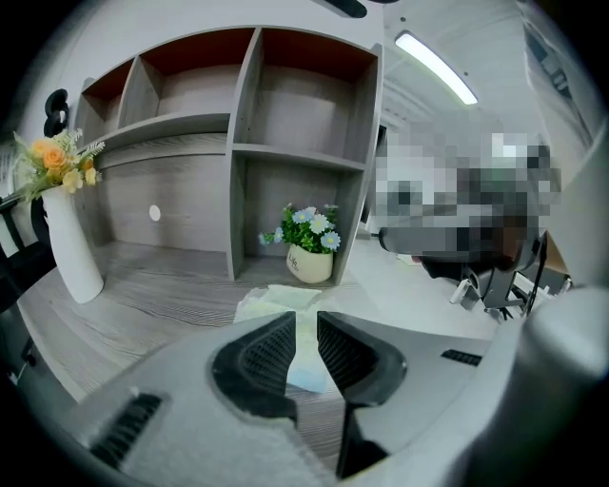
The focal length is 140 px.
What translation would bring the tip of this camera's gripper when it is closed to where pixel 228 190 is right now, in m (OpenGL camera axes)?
(-0.142, 0.145, -0.115)

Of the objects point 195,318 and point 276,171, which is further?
point 276,171

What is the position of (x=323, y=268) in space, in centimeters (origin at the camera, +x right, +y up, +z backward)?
(3.9, -5.9, -32.7)

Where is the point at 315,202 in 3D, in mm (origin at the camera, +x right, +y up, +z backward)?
(26, 113, -388)

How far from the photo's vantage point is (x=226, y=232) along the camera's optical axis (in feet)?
0.832

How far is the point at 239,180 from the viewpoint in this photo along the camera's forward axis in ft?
0.892

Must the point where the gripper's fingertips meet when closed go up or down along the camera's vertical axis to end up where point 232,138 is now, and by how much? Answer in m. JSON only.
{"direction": "up", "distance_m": 0.226}

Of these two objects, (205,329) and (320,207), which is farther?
(320,207)

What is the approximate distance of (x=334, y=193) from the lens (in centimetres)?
38.3

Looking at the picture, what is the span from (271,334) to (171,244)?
504 mm

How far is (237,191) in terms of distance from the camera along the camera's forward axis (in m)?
0.270

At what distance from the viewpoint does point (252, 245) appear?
0.410 meters

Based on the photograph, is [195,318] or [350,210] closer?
[195,318]

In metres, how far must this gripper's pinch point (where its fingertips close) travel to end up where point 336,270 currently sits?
0.246

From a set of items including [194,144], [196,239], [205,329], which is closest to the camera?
[205,329]

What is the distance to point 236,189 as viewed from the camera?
0.263 m

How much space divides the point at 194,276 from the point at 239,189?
227mm

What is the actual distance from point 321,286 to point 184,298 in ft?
0.980

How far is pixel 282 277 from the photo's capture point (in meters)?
0.344

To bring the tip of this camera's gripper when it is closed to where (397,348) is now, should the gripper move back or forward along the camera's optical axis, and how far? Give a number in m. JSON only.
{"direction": "back", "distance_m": 0.058}

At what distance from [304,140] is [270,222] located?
23.4 centimetres

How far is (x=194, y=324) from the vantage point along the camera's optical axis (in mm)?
186

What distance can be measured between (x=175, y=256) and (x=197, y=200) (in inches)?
6.91

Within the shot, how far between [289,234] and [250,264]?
0.488 ft

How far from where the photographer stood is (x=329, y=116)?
30.0 centimetres

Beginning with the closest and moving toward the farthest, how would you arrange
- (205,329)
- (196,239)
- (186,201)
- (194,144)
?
(205,329)
(194,144)
(186,201)
(196,239)

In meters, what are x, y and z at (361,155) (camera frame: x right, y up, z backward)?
(0.113, 0.181, -0.259)
